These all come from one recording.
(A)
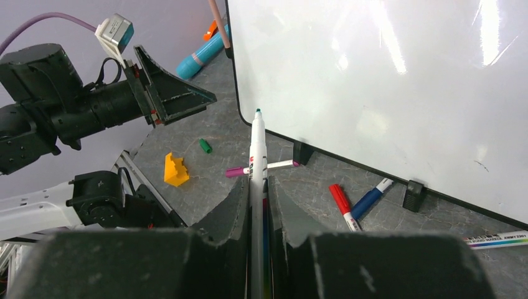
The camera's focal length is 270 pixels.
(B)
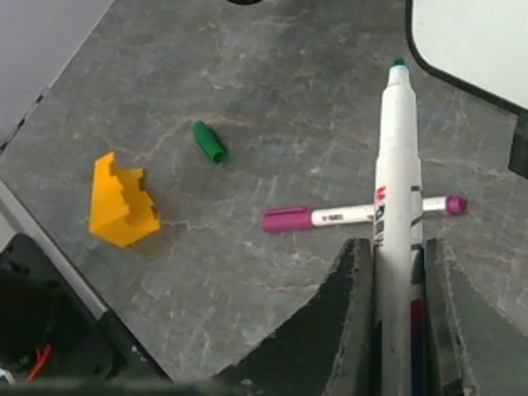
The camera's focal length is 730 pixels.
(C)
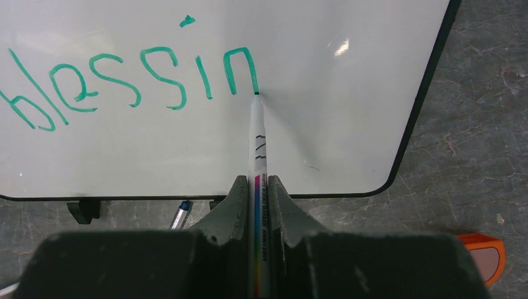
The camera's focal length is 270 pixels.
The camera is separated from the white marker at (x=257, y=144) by 15 centimetres.
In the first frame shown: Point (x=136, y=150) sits 78 centimetres from the camera.
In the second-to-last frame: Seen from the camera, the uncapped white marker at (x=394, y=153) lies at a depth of 15 centimetres.
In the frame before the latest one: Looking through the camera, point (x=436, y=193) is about 41 centimetres away.
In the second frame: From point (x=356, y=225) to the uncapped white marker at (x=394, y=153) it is 29 centimetres.
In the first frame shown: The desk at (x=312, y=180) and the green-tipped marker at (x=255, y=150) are 23 centimetres apart.
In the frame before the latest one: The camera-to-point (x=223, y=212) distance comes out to 52 centimetres.
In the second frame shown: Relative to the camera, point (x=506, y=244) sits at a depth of 37 centimetres.
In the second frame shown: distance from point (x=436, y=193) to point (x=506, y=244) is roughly 6 centimetres
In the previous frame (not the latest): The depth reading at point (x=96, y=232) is 55 centimetres.
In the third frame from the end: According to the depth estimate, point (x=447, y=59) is 21 centimetres from the camera.
